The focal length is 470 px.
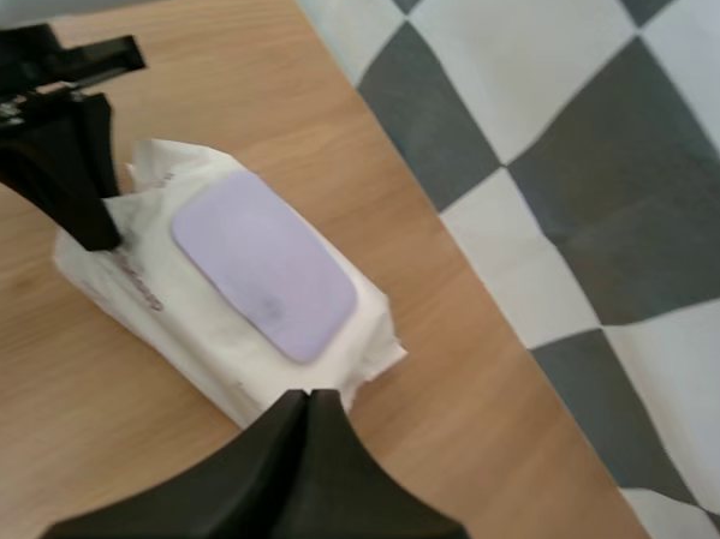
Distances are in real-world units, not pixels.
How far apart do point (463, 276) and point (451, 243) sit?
0.115 feet

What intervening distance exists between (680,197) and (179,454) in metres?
0.34

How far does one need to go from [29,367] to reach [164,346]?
0.08 m

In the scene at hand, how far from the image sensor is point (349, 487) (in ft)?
0.22

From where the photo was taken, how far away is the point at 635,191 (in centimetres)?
29.1

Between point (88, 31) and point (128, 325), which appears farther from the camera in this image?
point (88, 31)

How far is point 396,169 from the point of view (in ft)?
1.48

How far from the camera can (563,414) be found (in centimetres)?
43.4

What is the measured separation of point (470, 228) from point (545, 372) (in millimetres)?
156

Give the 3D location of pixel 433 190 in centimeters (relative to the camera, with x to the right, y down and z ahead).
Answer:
(7.1, -7.6, 45.0)

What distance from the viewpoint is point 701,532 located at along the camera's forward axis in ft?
1.20

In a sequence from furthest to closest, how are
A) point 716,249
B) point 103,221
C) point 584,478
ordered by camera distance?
1. point 584,478
2. point 716,249
3. point 103,221

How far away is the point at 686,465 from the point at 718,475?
2.0 centimetres

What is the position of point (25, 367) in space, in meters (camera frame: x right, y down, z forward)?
(-0.194, 0.057, 0.269)

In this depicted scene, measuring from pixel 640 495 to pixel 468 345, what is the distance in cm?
20.9

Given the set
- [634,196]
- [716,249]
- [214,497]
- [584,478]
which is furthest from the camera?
[584,478]

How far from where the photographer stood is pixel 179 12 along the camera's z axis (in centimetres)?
40.6

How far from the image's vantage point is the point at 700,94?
0.24 metres

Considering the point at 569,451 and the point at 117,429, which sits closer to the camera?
the point at 117,429

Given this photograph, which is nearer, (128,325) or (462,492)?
(128,325)

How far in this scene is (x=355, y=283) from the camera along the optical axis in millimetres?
301

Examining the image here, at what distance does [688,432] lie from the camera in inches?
13.22

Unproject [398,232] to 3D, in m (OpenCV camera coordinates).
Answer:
(0.035, -0.034, 0.425)
